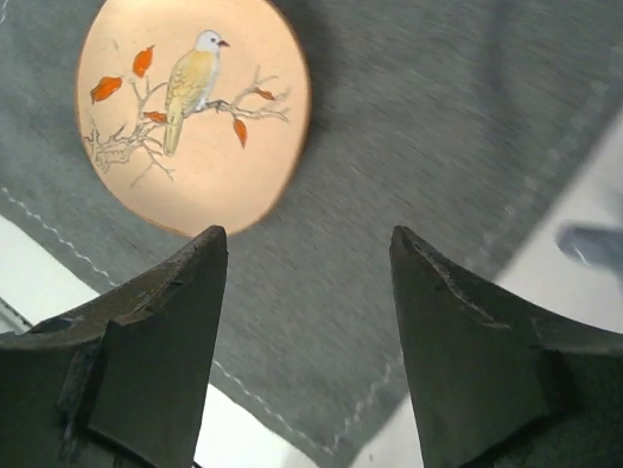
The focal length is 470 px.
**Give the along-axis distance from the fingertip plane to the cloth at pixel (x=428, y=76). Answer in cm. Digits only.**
16.3

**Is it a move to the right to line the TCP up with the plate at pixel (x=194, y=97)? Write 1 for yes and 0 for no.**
0

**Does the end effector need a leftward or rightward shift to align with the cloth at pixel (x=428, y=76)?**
right

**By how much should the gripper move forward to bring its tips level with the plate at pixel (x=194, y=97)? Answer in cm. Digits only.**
19.4

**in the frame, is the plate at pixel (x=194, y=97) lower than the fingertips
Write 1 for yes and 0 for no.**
0

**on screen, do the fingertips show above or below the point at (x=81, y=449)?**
above

